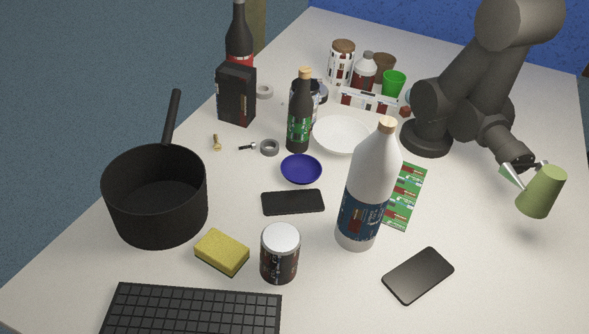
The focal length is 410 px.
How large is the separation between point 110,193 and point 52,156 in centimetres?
147.8

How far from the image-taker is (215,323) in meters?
0.71

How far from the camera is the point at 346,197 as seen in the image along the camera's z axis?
774 millimetres

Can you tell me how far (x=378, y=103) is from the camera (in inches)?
46.94

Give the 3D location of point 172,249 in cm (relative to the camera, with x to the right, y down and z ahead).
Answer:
(-24.6, 16.6, 82.3)

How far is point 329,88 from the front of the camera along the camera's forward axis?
1.29 meters

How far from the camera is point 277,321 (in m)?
0.72

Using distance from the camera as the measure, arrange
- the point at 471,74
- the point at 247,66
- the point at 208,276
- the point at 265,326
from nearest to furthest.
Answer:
the point at 265,326, the point at 208,276, the point at 471,74, the point at 247,66

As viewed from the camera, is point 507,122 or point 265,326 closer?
point 265,326

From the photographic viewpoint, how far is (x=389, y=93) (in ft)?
4.03

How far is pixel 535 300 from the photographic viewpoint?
2.641 feet

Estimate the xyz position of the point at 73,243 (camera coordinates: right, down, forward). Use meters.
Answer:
(-0.440, 0.152, 0.815)

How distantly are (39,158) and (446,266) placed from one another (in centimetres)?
199.8

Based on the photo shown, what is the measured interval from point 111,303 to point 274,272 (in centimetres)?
29.1

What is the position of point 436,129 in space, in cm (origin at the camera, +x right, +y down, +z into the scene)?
(36.5, -9.7, 104.9)

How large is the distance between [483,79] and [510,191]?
313 millimetres

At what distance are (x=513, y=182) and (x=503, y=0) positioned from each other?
35.5cm

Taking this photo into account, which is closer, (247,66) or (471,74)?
(471,74)

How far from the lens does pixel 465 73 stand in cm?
89.5

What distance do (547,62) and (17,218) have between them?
87.57 inches

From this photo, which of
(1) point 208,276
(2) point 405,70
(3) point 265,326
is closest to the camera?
(3) point 265,326

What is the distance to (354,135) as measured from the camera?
111.5 centimetres

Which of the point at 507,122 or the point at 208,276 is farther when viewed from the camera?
the point at 507,122
